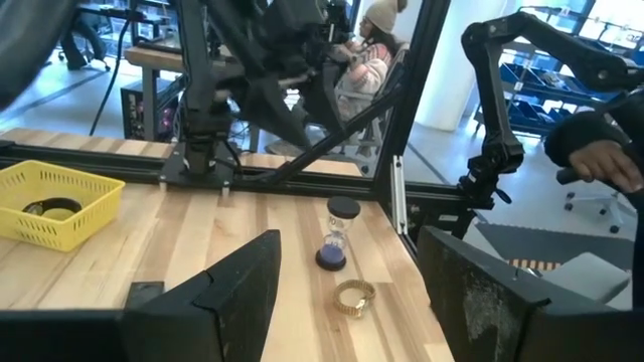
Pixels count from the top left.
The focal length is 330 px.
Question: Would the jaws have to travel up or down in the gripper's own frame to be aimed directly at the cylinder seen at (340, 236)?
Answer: Shift down.

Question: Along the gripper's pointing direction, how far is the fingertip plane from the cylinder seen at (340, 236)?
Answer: Something like 0.312 metres.

